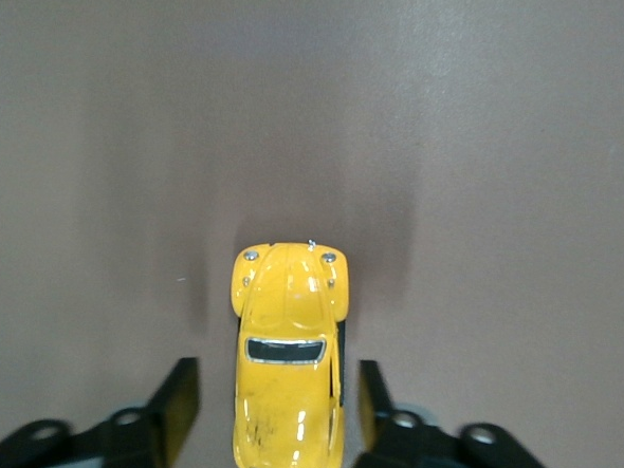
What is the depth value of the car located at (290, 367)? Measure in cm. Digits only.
14.6
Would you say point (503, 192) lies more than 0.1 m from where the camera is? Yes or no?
yes
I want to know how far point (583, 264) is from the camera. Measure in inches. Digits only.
6.8
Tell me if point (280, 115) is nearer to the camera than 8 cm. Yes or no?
no
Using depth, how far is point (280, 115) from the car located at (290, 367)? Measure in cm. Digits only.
10.0
